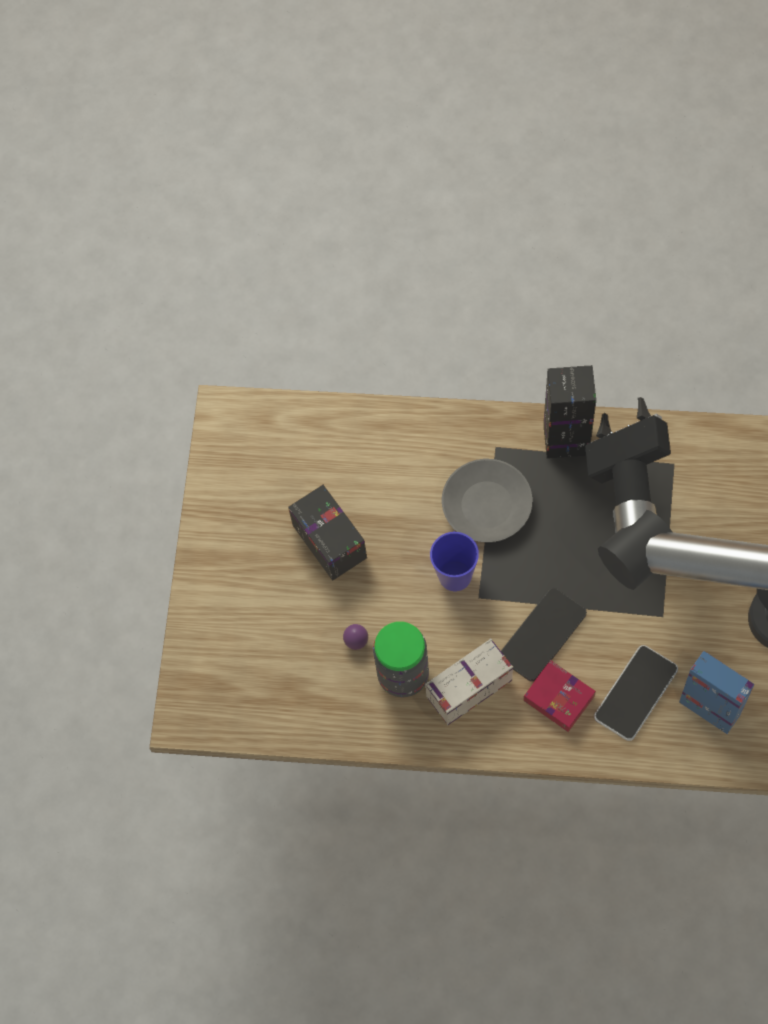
Please tell me the depth of the box at column 328, row 532 as seen from the camera. I need it in m. Leave out the unit.
=> 3.06
Between the phone at column 636, row 693 and point column 321, row 223, which is further from where the shot was taken?
=> point column 321, row 223
The ball at column 355, row 636 and point column 213, row 925: which is further from the camera?
=> point column 213, row 925
need distance the ball at column 355, row 636 to the cup at column 454, row 560
I need it in m. Leave out the unit.
=> 0.22
What's the distance to the cup at column 454, row 560 from the camera position, in m? Leave out the unit.
=> 3.12
